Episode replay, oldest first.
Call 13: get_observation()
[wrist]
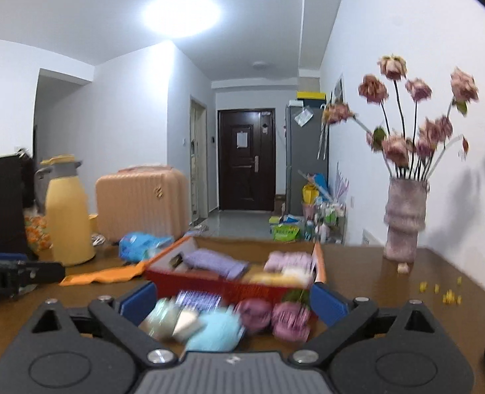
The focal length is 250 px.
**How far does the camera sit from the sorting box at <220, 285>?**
38 cm

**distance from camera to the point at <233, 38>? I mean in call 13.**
284 cm

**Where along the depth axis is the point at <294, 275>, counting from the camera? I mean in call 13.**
43 cm

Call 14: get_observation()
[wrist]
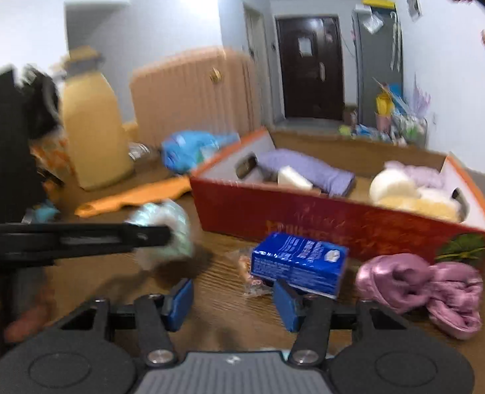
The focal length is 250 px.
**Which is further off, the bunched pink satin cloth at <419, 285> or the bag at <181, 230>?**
the bag

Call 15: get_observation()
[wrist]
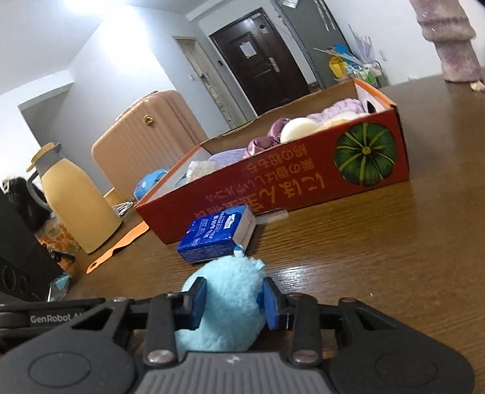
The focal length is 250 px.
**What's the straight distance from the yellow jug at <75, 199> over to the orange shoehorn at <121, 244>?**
21 cm

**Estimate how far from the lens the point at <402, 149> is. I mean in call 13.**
45 cm

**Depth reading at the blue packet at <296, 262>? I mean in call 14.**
18 cm

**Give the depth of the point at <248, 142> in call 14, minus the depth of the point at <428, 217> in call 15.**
22 cm

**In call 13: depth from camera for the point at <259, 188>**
498 cm

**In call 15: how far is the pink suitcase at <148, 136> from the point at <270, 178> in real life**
45 cm

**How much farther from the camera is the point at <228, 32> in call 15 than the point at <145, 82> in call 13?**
112 cm

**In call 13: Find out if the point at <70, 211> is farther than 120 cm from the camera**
no

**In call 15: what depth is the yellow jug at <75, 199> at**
51 cm

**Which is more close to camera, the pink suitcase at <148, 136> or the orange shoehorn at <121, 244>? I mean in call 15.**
the orange shoehorn

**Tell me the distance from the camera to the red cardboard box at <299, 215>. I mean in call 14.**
21 cm

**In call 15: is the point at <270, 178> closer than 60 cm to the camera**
yes

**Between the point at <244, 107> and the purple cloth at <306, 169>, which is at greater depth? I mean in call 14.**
the point at <244, 107>

